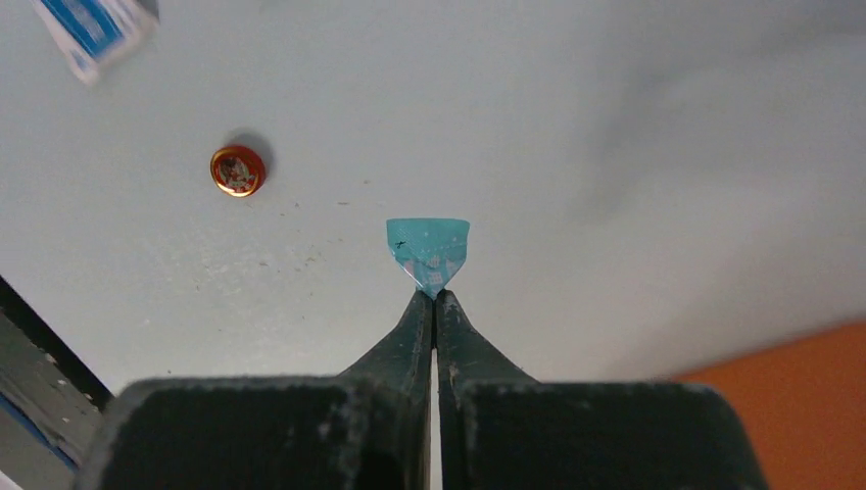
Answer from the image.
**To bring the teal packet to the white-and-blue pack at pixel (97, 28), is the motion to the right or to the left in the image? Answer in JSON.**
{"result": "left"}

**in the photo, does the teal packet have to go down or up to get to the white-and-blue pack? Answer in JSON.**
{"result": "up"}

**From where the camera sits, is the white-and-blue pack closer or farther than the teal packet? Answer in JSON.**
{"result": "farther"}

